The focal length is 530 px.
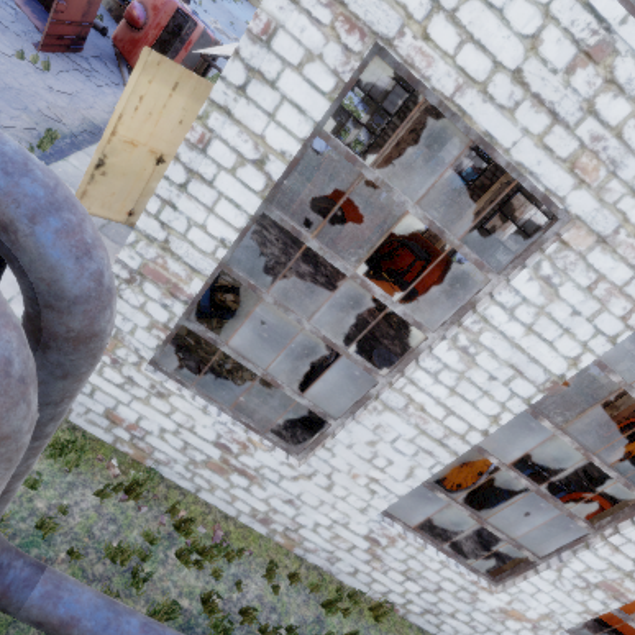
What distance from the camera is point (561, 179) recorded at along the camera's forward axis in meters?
5.93

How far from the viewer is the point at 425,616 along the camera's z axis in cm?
982

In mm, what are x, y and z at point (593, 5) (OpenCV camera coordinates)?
(2455, -2773, 5227)

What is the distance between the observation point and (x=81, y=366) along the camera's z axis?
137 inches

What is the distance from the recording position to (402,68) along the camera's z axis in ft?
18.7

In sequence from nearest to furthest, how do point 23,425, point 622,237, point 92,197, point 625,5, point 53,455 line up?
point 23,425, point 625,5, point 622,237, point 53,455, point 92,197

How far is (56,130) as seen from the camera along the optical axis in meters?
14.0

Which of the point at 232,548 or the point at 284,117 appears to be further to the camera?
the point at 232,548

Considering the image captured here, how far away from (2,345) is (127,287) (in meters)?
4.80

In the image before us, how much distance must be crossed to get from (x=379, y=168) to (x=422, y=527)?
16.0m

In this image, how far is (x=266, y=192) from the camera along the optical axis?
6234 millimetres

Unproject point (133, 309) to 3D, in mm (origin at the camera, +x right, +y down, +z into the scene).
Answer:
(-2557, -90, 7119)

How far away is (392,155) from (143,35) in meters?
10.7

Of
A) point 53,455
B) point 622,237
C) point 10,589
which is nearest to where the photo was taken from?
point 10,589

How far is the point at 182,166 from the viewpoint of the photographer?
20.2 feet

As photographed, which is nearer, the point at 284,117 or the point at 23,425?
the point at 23,425

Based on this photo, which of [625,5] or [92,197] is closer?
[625,5]

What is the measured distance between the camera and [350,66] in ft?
18.3

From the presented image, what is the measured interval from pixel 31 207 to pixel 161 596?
20.6 feet

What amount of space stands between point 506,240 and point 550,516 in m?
34.4

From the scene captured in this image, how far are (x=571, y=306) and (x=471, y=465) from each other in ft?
23.3

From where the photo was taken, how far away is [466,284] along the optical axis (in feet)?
86.3

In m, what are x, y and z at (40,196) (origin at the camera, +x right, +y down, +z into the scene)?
(-1.60, -0.69, 2.98)
